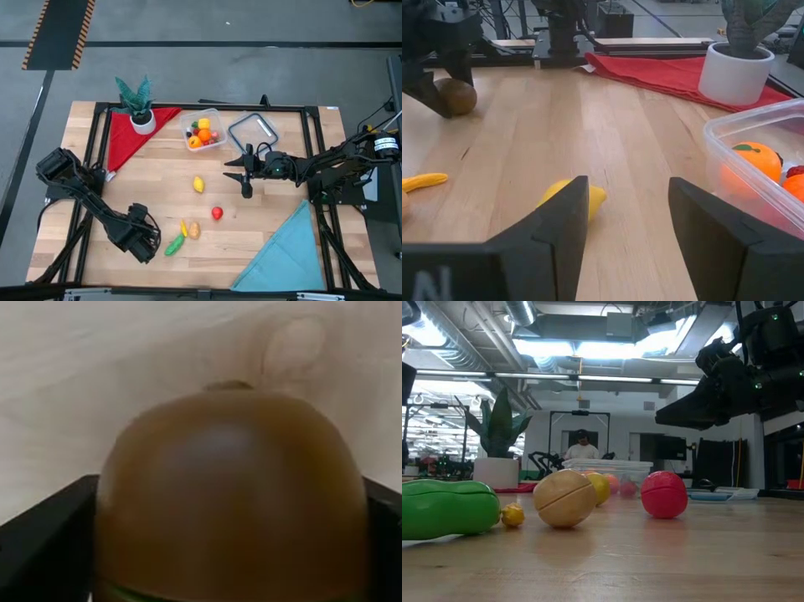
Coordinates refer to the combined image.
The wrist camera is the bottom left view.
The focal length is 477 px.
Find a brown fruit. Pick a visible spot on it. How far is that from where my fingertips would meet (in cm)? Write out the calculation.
Where the fingertips would meet: at (211, 491), depth ≈ 11.0 cm
Brown fruit: at (231, 524), depth ≈ 7.5 cm
Ahead = object depth − fingertip depth = 7.5 − 11.0 = -3.5 cm
Right of the fingertips ≈ 0.0 cm
Down from the fingertips ≈ -0.1 cm
Distance = √(ahead² + right² + down²) = √((-3.5)² + 0.0² + (-0.1)²) = 3.5 cm
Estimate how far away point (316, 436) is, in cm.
8.6
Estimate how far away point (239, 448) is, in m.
0.079
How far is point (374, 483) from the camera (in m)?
0.095
